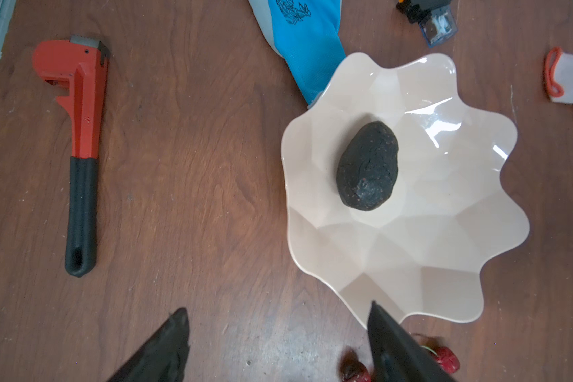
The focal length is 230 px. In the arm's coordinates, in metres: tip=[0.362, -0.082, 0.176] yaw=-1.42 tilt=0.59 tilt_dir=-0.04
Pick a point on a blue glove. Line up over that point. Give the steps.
Blue glove: at (295, 10)
Where the gripper would land: (258, 252)
Error right in the image ≈ 0.043 m
Error up in the image ≈ 0.269 m
Image right, in the arm's axes = (cos(yaw), sin(yaw)) = (cos(-1.42), sin(-1.42)) = (0.150, -0.989)
Image up, in the arm's axes = (-sin(yaw), cos(yaw)) = (0.989, 0.150)
Move = error right * image right + error up * image up = 0.043 * (0.150, -0.989) + 0.269 * (0.989, 0.150) = (0.272, -0.002) m
Goal = tip + move = (0.362, -0.082) + (0.272, -0.002) = (0.634, -0.084) m
Distance to move = sqrt(0.272^2 + (-0.002)^2) = 0.272 m
Lined up to begin with (within 0.02 m)? 0.272 >= 0.02, so no
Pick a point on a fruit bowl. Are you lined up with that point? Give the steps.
Fruit bowl: at (406, 254)
Where the gripper would land: (258, 252)
Error right in the image ≈ 0.160 m
Error up in the image ≈ -0.002 m
Image right, in the arm's axes = (cos(yaw), sin(yaw)) = (cos(-1.42), sin(-1.42)) = (0.150, -0.989)
Image up, in the arm's axes = (-sin(yaw), cos(yaw)) = (0.989, 0.150)
Move = error right * image right + error up * image up = 0.160 * (0.150, -0.989) + (-0.002) * (0.989, 0.150) = (0.022, -0.159) m
Goal = tip + move = (0.362, -0.082) + (0.022, -0.159) = (0.384, -0.241) m
Distance to move = sqrt(0.022^2 + (-0.159)^2) = 0.161 m
Lined up (within 0.02 m)? 0.161 >= 0.02, so no
